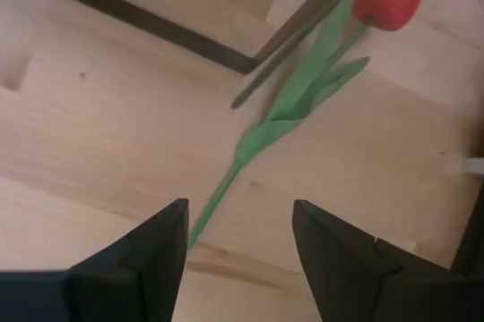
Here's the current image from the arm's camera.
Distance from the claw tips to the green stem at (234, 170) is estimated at 7 cm.
